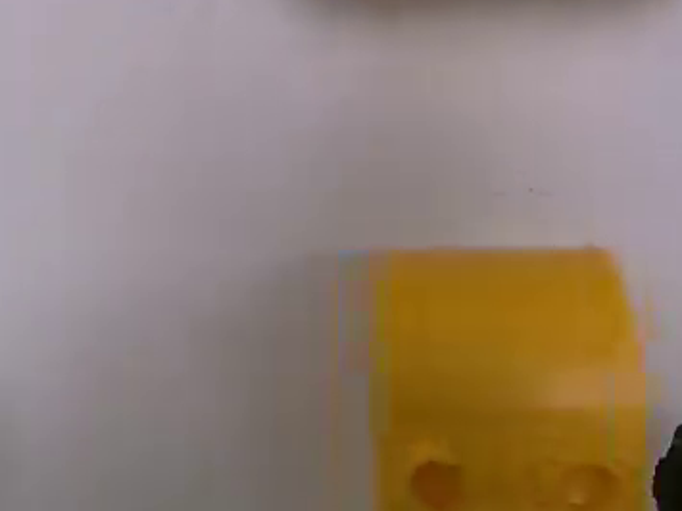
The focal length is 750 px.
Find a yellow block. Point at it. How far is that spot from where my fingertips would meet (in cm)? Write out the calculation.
Where the fingertips would meet: pixel (296, 467), depth ~ 9.5 cm
Yellow block: pixel (510, 404), depth ~ 8.6 cm
Forward = object depth - fingertip depth = 8.6 - 9.5 = -0.9 cm
Right of the fingertips ~ 2.4 cm
Down from the fingertips ~ -1.0 cm
Straight-line distance = sqrt(forward**2 + right**2 + down**2) = sqrt((-0.9)**2 + 2.4**2 + (-1.0)**2) = 2.8 cm
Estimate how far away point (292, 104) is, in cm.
11.0
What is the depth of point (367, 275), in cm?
11.0
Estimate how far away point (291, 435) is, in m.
0.113
